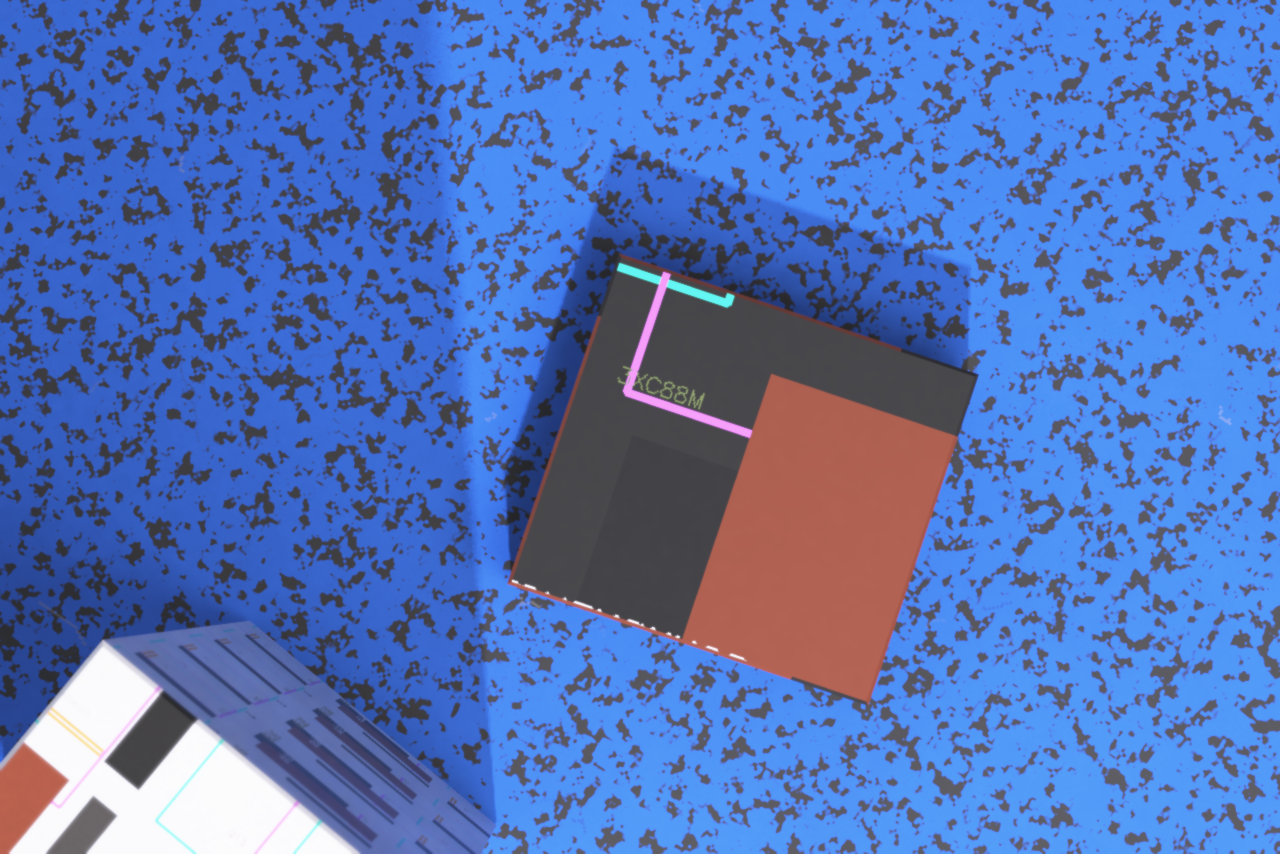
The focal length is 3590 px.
[request] Point (115,737) and point (241,476): how much farther off is the second one in cm? Round it. Format: JSON
[reply] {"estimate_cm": 22}
[request] Find the distance between point (676,694) and the box at (743,479). Use cm. Round it. Format: JSON
[reply] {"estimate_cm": 6}
[request] What's the distance to the box at (743,479) from the camera position in cm? Round it. Format: JSON
[reply] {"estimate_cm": 76}
[request] From this vantage point, how far off is point (676,694) in cm? Round it. Format: JSON
[reply] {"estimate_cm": 78}
[request] Give me the range from the camera to point (888,538). Use cm. Round it. Format: JSON
[reply] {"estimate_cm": 76}
[request] Need depth of point (713,408) from the camera. Use cm. Round it. Format: JSON
[reply] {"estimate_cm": 76}
